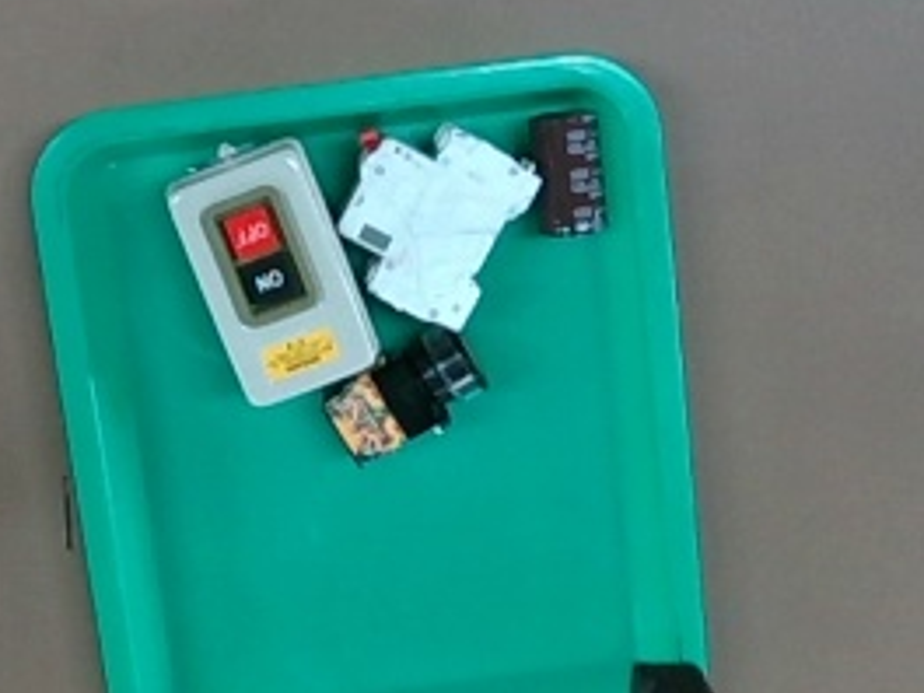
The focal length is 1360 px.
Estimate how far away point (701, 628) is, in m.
0.60
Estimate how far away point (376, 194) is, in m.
0.56
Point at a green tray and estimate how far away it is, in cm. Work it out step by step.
Location: (348, 642)
Edges: (73, 488), (684, 408)
Apparent size = √((684 - 73)² + (488 - 408)²) = 616 px
Real size ≈ 26.4 cm
Depth = focal length · real size / apparent size = 1360 · 26.4 / 616 = 58.3 cm
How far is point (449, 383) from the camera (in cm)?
57.6
